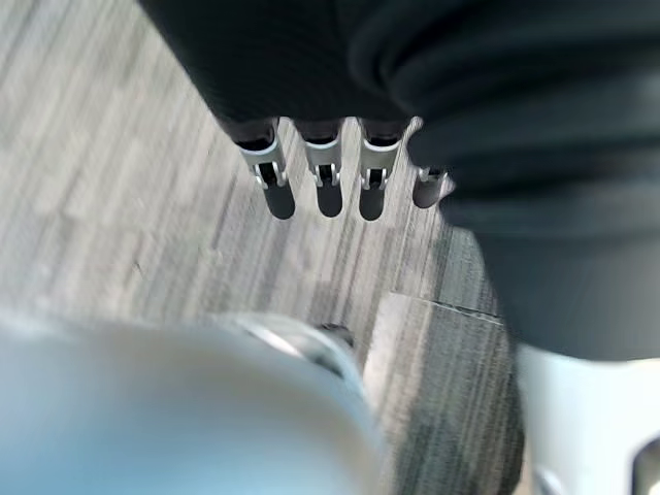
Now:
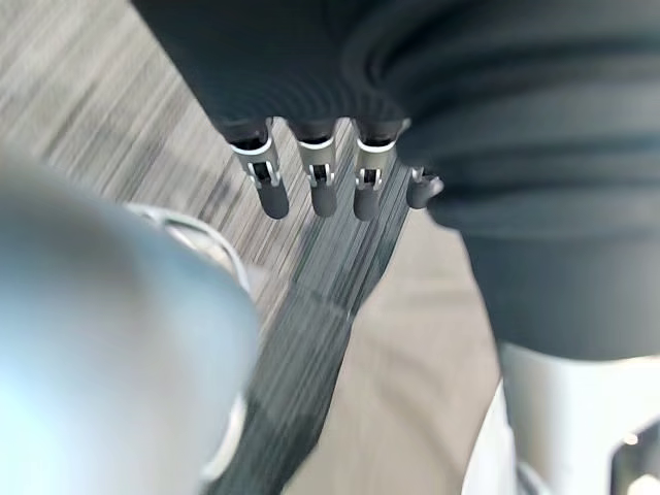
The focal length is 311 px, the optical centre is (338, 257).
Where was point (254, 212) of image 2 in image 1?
[382, 241]
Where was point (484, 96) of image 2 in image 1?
on the gripper
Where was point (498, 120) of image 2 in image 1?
on the gripper
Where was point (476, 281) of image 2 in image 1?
on the gripper
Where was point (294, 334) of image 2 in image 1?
[450, 354]
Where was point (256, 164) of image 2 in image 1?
on the gripper
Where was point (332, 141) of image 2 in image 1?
on the gripper
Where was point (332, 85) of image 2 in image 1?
on the gripper
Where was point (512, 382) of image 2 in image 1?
on the gripper
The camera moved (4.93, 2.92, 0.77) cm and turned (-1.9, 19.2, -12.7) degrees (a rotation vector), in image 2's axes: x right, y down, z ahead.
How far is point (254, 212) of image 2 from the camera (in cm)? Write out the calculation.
Match in image 1: (382, 241)
Lens distortion: small
Without the rotation = (382, 241) rotated by (1.9, -19.2, 12.7) degrees = (281, 229)
Disparity in x = 281 - 254 = 27 px
Pixels from centre = 281 - 338 = -57 px
Depth = (focal length · move right - pixels from centre · move ahead) / disparity = (311 · 4.93 - (-57) · 0.77) / 27 = (1533.23 - (-43.89)) / 27 = 1577.12 / 27 = 58.4 cm
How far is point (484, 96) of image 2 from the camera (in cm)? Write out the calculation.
Match in image 1: it moves with the camera, so can't triangulate
Depth by eye ≈ 4.9 cm
